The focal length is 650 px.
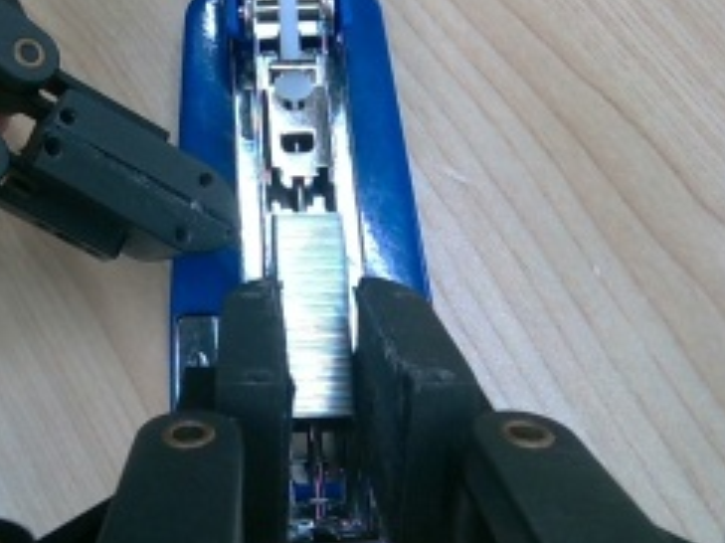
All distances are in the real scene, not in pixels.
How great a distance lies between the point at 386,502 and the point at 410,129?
0.353 feet

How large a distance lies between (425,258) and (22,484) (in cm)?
10.1

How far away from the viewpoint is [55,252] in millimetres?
145

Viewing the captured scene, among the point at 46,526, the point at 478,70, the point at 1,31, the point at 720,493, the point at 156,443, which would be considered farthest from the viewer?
the point at 478,70

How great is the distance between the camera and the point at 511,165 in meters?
0.167

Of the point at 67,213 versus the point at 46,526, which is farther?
the point at 46,526

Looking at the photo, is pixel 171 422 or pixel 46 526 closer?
pixel 171 422

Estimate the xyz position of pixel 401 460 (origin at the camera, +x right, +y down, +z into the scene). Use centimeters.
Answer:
(0.4, 2.2, 7.5)

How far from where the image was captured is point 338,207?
0.380 ft

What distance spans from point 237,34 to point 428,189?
58mm

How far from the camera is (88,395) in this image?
13.8 centimetres

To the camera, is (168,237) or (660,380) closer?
(168,237)

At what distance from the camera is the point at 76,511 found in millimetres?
130

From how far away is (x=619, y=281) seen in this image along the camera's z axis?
16.1 cm

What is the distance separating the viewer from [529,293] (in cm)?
15.8

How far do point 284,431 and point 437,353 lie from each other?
0.020 m

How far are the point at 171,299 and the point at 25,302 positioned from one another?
0.126 feet

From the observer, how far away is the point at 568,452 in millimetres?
69

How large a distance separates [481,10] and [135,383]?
129 millimetres

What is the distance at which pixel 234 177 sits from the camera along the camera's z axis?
0.469 feet

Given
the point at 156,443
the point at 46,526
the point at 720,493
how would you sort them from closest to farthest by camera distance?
the point at 156,443 < the point at 46,526 < the point at 720,493

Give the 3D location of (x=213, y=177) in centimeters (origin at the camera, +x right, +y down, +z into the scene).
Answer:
(-2.8, -1.7, 11.8)

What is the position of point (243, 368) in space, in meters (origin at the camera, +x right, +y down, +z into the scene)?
(-0.014, 0.011, 0.072)
